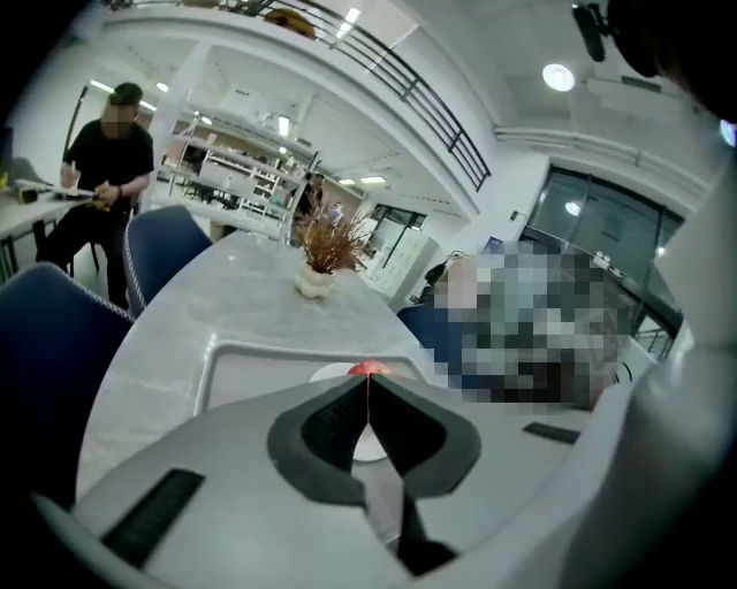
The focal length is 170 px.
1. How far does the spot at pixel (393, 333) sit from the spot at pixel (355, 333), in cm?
Somewhere around 15.2 cm.
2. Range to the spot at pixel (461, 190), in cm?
278.9 cm from the camera.
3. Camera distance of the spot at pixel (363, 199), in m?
I'd say 5.417 m.
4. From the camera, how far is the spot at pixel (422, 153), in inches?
The spot at pixel (422, 153) sits about 85.0 in away.
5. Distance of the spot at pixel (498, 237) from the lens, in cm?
About 280.0 cm from the camera.
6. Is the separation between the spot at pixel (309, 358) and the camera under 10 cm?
No
